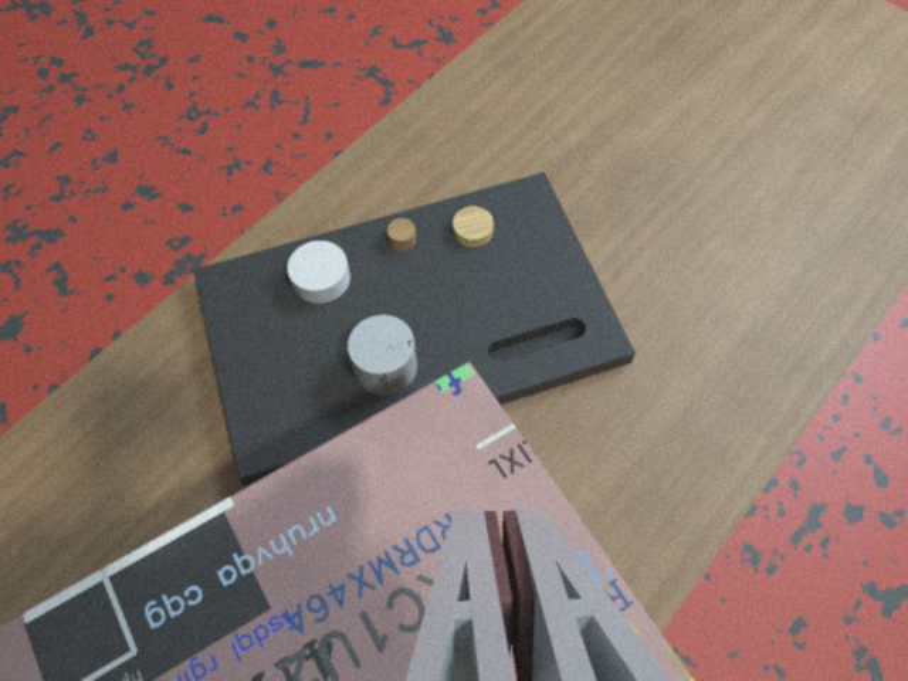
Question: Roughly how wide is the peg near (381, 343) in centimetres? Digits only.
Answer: 2.6

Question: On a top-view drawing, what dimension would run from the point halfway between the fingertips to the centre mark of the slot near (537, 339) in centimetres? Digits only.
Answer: 13.3

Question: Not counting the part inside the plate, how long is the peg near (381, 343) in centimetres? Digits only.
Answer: 2.0

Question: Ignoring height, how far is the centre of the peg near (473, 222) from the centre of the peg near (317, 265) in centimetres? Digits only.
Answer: 7.2

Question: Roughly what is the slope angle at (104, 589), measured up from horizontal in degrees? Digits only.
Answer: 0

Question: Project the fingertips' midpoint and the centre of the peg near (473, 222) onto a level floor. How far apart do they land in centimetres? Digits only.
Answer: 18.7

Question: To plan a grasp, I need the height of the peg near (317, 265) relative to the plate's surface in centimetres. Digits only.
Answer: 1.1

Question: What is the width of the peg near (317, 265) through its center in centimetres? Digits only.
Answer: 2.5

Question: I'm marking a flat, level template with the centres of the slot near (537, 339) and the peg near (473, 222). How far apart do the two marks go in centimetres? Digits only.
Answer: 6.3

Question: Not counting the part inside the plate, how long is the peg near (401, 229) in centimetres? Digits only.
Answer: 0.8

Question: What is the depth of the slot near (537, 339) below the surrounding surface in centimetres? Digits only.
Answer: 0.9

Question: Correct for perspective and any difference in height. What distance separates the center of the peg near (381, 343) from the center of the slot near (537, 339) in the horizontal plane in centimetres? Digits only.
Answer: 6.5

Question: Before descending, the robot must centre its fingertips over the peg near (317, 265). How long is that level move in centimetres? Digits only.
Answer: 17.5

